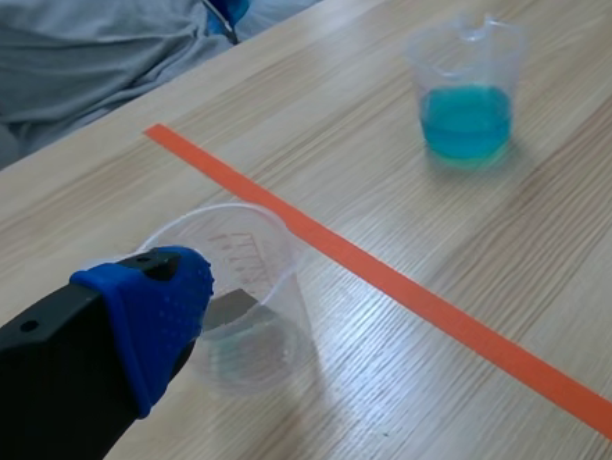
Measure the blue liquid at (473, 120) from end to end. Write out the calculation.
Physical size ≈ 7.2 cm
Edges: (423, 125), (511, 118)
Apparent size = √((511 - 423)² + (125 - 118)²) = 88 px
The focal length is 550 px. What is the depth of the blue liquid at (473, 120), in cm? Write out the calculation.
Distance = focal length × physical size / apparent size = 550 × 7.2 / 88 = 45.0 cm
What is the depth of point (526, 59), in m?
0.570
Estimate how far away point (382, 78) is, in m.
0.567
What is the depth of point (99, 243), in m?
0.428
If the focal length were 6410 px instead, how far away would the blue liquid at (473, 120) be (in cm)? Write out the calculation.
Distance = focal length × physical size / apparent size = 6410 × 7.2 / 88 = 524.5 cm
